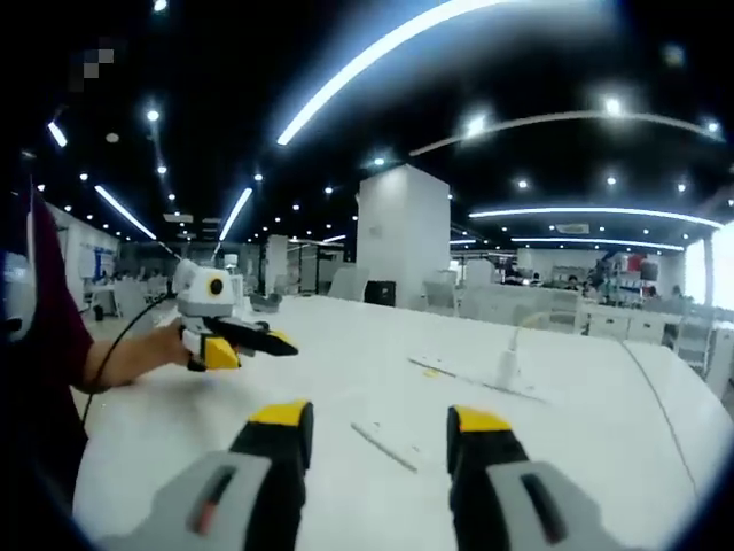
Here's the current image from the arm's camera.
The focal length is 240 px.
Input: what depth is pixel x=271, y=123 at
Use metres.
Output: It's about 2.20 metres away.
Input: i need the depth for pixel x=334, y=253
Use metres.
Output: 5.30 metres, roughly.
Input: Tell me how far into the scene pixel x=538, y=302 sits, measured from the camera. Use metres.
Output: Estimated at 0.95 metres.
